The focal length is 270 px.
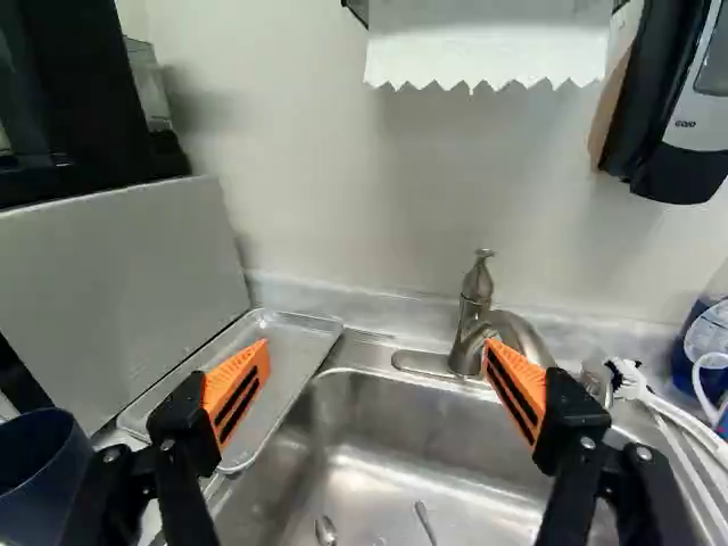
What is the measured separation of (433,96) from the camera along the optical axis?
41.4 centimetres

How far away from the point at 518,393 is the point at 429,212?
0.405 meters

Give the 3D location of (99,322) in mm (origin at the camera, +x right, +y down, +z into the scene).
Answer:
(-360, 51, 348)

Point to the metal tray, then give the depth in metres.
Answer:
(291,360), 0.523 metres

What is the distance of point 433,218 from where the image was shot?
19.61 inches

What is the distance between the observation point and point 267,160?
0.530 metres

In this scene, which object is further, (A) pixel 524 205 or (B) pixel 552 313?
(B) pixel 552 313

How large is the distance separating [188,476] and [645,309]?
66.2 cm

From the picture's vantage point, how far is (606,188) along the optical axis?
0.408m

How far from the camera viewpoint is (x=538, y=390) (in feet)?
0.421

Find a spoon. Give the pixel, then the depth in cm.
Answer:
(327, 530), 44.8 cm

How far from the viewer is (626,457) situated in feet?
0.333

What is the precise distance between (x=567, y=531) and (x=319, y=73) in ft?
1.871

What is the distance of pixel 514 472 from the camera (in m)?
0.474

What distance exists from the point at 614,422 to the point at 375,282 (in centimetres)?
45.9

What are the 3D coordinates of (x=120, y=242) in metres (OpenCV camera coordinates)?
(-0.343, -0.055, 0.361)

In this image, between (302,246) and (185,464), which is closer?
(185,464)

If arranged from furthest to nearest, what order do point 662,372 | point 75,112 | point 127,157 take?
point 662,372 → point 127,157 → point 75,112

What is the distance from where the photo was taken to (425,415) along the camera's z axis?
0.491m

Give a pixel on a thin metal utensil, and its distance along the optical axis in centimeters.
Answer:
[424,523], 46.7 centimeters
